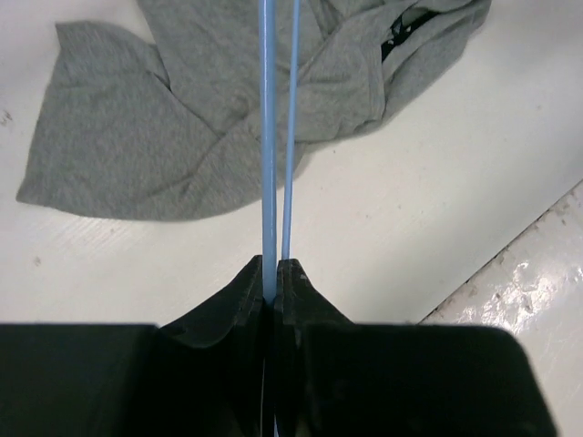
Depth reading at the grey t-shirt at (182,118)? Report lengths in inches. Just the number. 13.1
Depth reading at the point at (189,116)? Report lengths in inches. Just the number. 13.1
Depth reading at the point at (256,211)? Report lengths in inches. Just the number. 13.9
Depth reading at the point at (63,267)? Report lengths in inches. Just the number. 13.2
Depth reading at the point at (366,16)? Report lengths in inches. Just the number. 13.6
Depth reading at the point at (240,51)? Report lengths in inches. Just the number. 13.3
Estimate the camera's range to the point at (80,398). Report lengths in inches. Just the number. 1.2
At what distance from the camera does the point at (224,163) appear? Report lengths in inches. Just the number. 13.1
